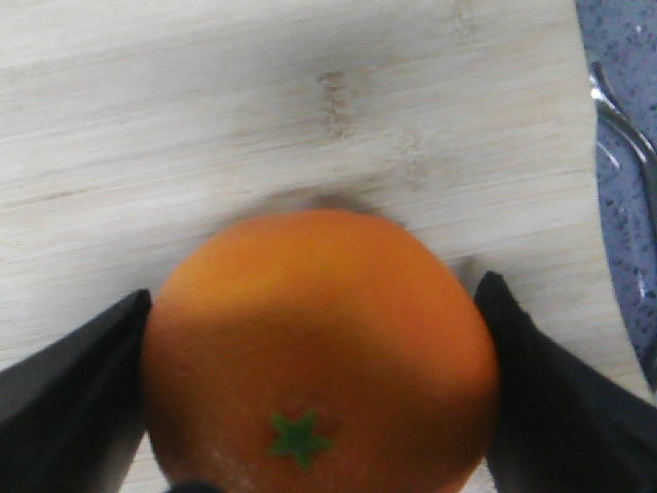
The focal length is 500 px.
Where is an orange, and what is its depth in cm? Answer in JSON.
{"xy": [319, 338], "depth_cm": 8.3}
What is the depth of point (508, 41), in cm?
14.2
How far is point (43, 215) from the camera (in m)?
0.143
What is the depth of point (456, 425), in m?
0.085
